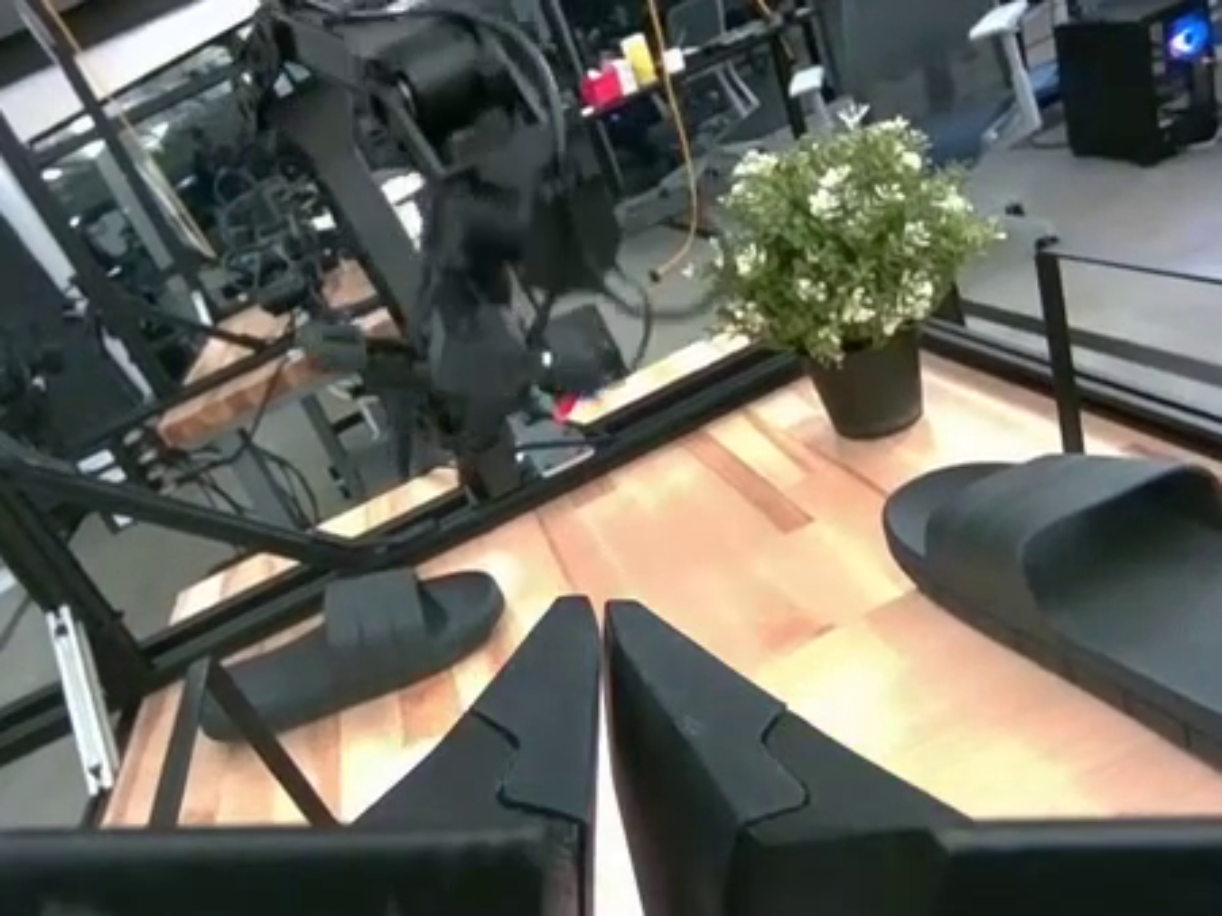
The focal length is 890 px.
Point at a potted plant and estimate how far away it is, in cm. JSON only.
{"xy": [854, 226], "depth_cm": 55.4}
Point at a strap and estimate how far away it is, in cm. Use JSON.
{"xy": [1055, 489], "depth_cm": 38.2}
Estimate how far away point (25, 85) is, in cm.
442.1
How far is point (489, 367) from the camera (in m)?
0.511
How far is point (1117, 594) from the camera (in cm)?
35.1
